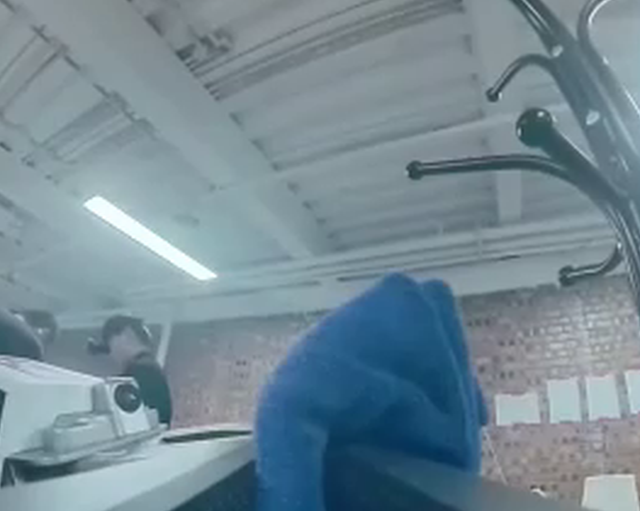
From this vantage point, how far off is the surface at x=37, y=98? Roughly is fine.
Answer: That's 6 ft.
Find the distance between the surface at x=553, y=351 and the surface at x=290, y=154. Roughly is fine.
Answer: Around 8 ft, point to point.
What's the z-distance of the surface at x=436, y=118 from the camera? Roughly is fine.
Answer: Roughly 7 ft from the viewpoint.
